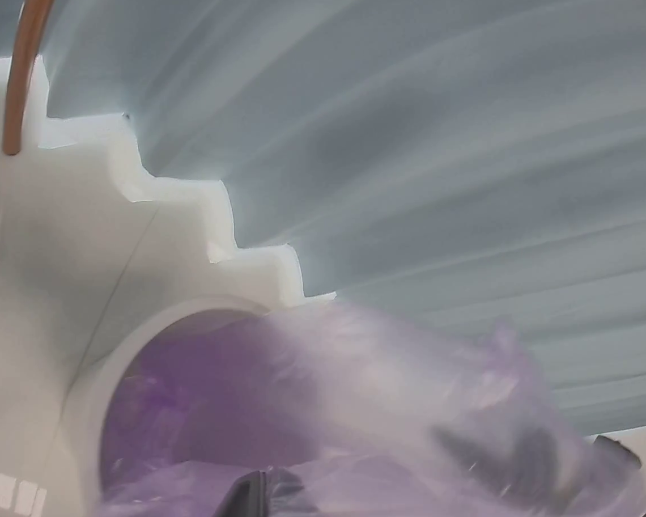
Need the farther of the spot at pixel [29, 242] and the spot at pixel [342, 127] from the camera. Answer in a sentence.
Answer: The more distant is the spot at pixel [342, 127].
